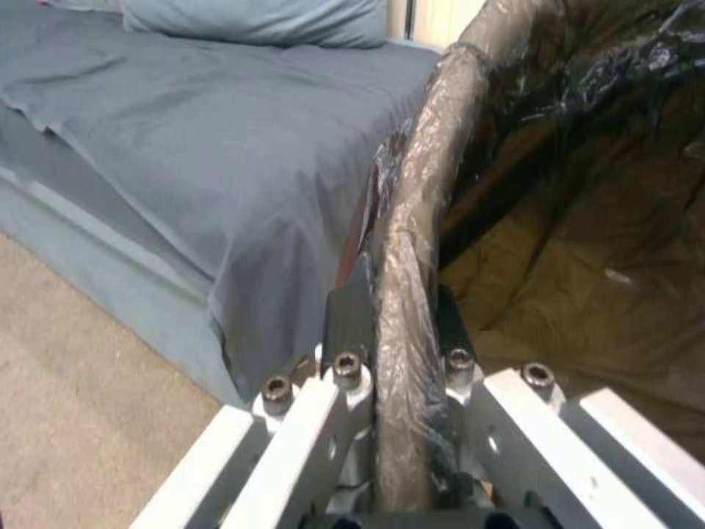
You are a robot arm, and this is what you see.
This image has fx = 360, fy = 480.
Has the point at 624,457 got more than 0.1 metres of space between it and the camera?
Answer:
no
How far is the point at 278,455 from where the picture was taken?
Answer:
0.08 metres
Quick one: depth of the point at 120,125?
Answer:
0.46 metres
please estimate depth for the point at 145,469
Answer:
0.49 metres
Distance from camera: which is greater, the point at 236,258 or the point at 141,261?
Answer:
the point at 141,261
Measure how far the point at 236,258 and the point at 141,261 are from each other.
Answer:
0.18 metres
